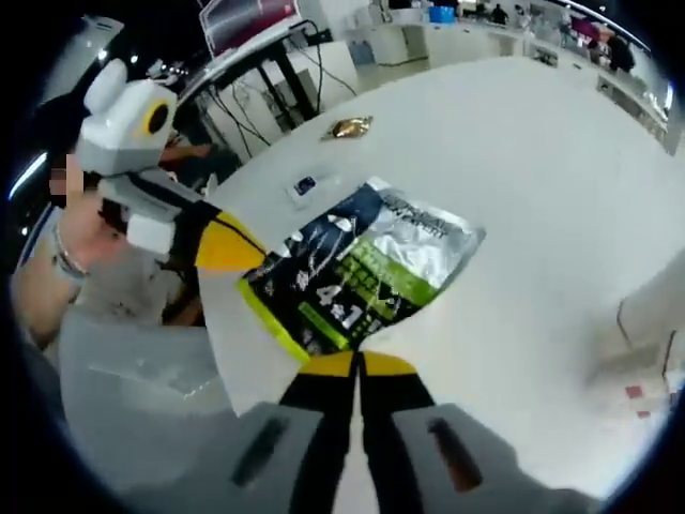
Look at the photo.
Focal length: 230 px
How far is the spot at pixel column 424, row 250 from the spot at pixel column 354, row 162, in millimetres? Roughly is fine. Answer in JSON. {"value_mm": 139}
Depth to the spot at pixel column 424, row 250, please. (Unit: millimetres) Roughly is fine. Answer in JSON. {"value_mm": 160}
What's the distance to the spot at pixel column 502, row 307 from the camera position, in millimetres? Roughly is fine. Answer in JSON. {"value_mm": 126}
